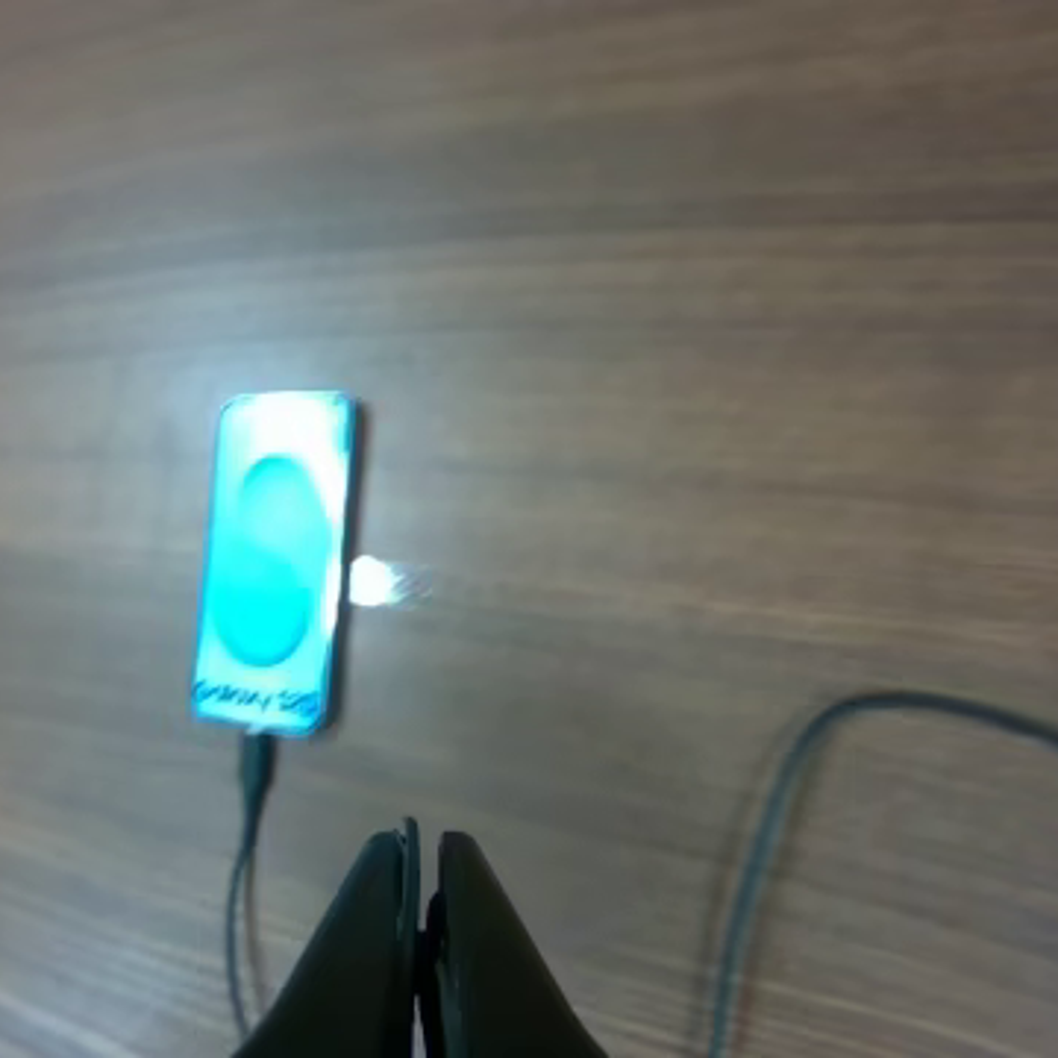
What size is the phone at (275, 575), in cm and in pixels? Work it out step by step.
Real size: about 14.9 cm
Opposite edges: (259, 730), (295, 391)
Apparent size = sqrt((295 - 259)^2 + (730 - 391)^2) = 341 px
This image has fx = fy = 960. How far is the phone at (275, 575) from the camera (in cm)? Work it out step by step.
Distance from the camera = focal length * real size / apparent size = 960 * 14.9 / 341 = 41.9 cm
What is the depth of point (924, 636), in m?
0.319
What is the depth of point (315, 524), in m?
0.413
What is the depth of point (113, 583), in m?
0.463
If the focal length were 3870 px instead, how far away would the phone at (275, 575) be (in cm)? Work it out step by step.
Distance from the camera = focal length * real size / apparent size = 3870 * 14.9 / 341 = 169.1 cm
